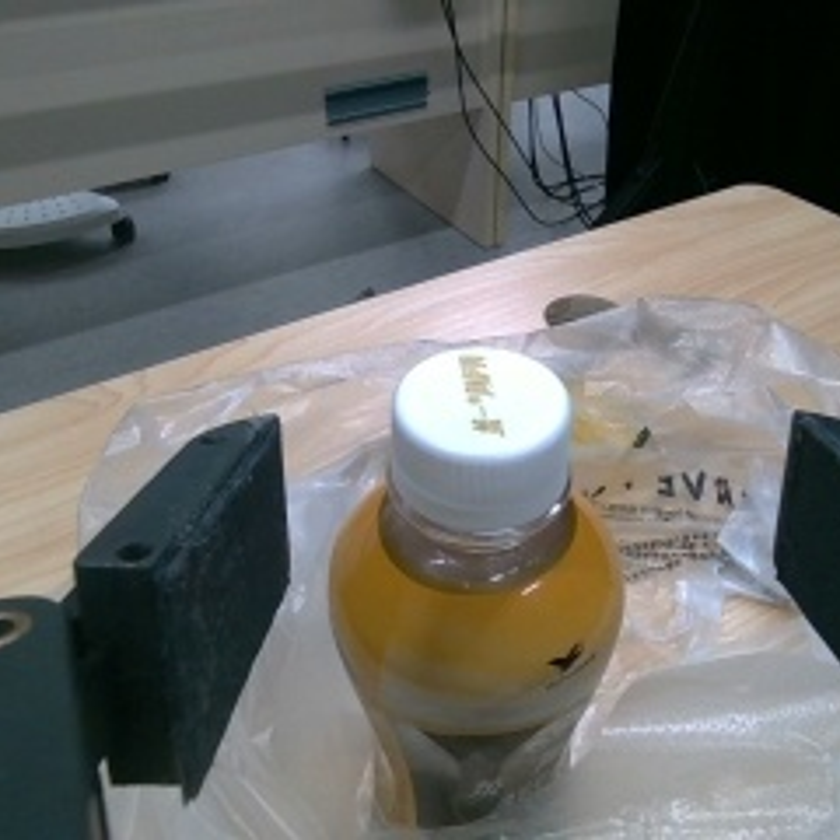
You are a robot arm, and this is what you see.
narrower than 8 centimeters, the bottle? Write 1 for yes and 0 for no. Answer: 1
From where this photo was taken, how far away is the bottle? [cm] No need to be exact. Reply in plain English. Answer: Seen from the camera, the bottle lies at a depth of 13 centimeters.
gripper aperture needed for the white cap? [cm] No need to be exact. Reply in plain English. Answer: The width across the white cap works out to 3 centimeters.
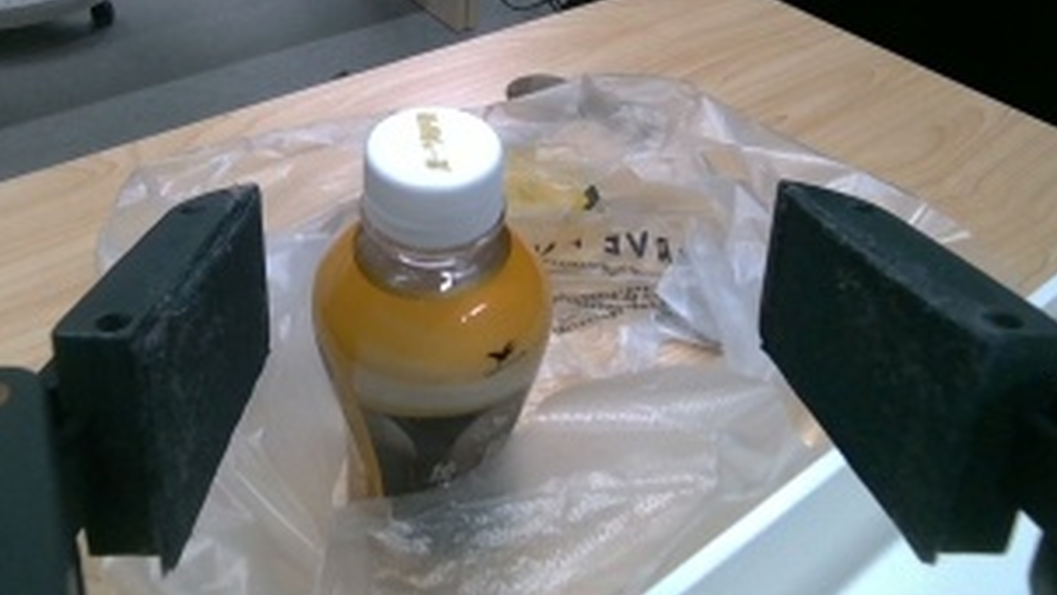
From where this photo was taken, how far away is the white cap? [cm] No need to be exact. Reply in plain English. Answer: Seen from the camera, the white cap lies at a depth of 16 centimeters.
